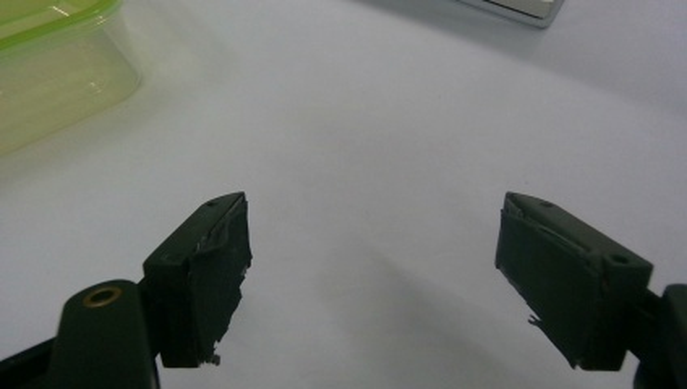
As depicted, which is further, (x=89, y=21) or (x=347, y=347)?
(x=89, y=21)

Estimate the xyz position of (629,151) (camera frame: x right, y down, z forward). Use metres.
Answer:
(0.139, -0.021, 0.170)

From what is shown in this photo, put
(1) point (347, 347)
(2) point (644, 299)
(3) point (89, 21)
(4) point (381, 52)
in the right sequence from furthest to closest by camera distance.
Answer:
(4) point (381, 52)
(3) point (89, 21)
(1) point (347, 347)
(2) point (644, 299)

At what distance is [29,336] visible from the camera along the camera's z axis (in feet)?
0.41

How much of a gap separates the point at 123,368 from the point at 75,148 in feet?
0.54

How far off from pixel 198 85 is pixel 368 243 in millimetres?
129

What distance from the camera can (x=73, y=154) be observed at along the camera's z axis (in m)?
0.17

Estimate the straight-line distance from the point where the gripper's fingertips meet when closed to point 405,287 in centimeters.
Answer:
4.1

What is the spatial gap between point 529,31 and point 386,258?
0.18 m

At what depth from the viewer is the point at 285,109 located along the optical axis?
0.18 metres

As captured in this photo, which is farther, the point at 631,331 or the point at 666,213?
the point at 666,213

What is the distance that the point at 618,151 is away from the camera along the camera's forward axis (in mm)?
170

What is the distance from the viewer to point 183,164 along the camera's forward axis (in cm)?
16.5

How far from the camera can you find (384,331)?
0.13 metres

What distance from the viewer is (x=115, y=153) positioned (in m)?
0.17

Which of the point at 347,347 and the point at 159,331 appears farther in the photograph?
the point at 347,347

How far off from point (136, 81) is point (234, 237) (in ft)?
0.51

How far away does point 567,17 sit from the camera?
0.23 metres

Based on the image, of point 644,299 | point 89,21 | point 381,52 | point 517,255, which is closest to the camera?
point 644,299

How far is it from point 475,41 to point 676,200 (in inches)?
5.13

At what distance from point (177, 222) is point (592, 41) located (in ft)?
0.83

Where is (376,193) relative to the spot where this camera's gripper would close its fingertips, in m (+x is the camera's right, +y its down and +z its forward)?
(0.006, -0.007, 0.045)

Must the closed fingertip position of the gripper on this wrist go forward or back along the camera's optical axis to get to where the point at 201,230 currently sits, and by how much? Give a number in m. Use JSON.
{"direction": "back", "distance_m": 0.037}

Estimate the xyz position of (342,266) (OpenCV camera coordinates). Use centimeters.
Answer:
(0.0, 2.9, 14.0)

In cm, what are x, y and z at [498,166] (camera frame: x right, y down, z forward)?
(7.3, -1.3, 16.5)

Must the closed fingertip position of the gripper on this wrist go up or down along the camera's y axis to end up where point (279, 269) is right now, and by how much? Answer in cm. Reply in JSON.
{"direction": "down", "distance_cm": 2.3}

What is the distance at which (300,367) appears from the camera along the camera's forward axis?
12.1 cm
